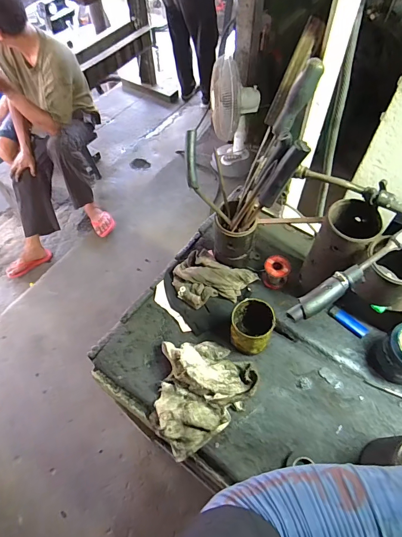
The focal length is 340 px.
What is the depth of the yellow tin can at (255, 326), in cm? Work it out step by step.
Endpoints: (252, 298), (252, 355)
True size ≈ 10.9 cm
Apparent size = 355 - 298 = 57 px
Distance = focal length * true size / apparent size = 340 * 10.9 / 57 = 65.0 cm
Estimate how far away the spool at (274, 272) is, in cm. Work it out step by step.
Endpoints: (276, 255), (276, 289)
True size ≈ 7.6 cm
Apparent size = 289 - 255 = 34 px
Distance = focal length * true size / apparent size = 340 * 7.6 / 34 = 76.0 cm
